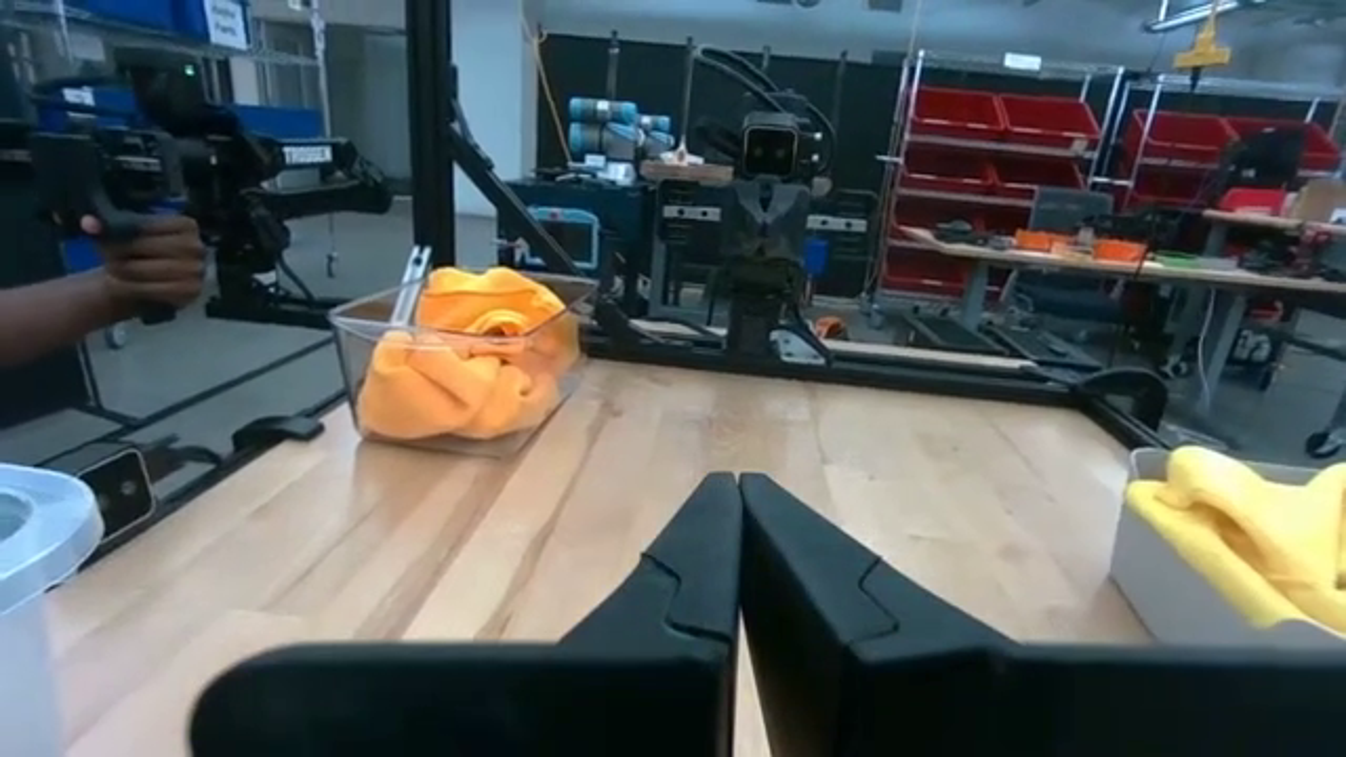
How wide is the orange microfiber towel, so I know how far to open the claw? Tell me briefly. About 17.5cm, judging by the image.
Compare the depth of the cloth located at <1250, 526> and the orange microfiber towel; which is closer to the camera? Answer in a sentence. The cloth sits closer.
From the orange microfiber towel located at <465, 375>, how far is the cloth located at <1250, 526>? Tell me briefly. Estimated: 47.2cm.
